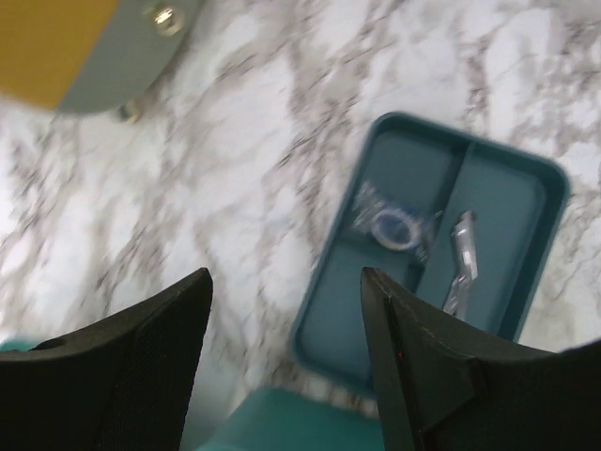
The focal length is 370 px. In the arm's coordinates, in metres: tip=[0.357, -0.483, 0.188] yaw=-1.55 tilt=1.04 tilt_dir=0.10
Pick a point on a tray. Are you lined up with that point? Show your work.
Tray: pixel (445, 171)
Spot straight below the gripper: (319, 282)
Error right in the picture ~ 0.107 m
Error up in the picture ~ 0.090 m
Picture right, in the arm's axes = (cos(yaw), sin(yaw)) = (cos(-1.55), sin(-1.55)) = (0.021, -1.000)
Picture up, in the arm's axes = (-sin(yaw), cos(yaw)) = (1.000, 0.021)
Move = error right * picture right + error up * picture up = 0.107 * (0.021, -1.000) + 0.090 * (1.000, 0.021) = (0.092, -0.105) m
Target = tip + move = (0.357, -0.483) + (0.092, -0.105) = (0.449, -0.588) m
Length of the move = sqrt(0.092**2 + (-0.105)**2) = 0.140 m
Lined up (within 0.02 m)? 0.140 >= 0.02, so no
